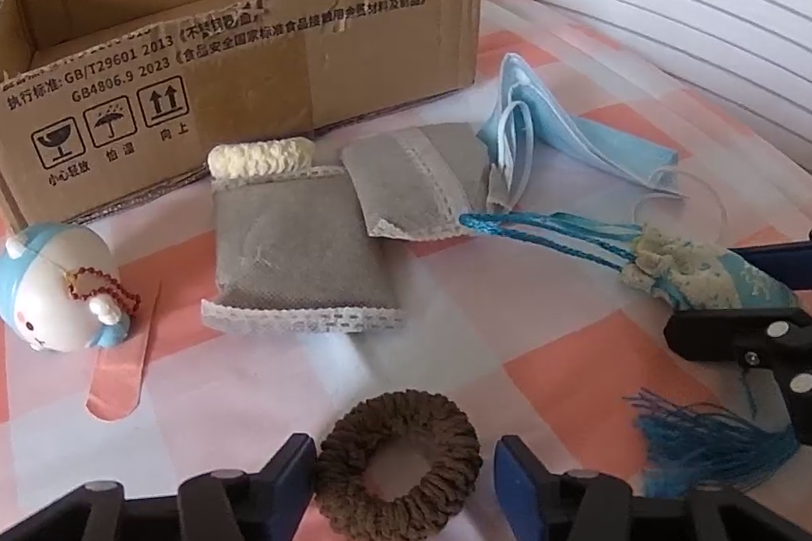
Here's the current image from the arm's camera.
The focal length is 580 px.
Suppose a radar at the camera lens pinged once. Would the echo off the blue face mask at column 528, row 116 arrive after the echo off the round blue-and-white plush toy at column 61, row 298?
yes
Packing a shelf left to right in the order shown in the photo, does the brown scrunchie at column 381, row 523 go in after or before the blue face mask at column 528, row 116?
before
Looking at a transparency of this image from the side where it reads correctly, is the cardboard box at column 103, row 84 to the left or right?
left
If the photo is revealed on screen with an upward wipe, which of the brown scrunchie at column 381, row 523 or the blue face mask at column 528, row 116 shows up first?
the brown scrunchie
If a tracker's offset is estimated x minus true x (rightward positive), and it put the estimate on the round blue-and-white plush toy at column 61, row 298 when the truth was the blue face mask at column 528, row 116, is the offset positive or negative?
negative
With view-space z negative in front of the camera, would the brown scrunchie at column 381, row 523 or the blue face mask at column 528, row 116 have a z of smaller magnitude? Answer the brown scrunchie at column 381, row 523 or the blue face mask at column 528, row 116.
the brown scrunchie
